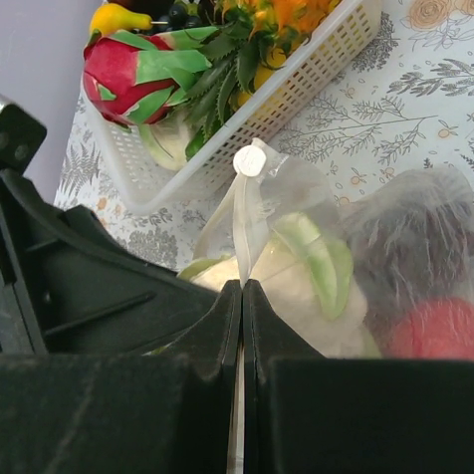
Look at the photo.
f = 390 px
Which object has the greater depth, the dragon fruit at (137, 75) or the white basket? My answer is the white basket.
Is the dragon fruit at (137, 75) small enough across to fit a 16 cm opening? yep
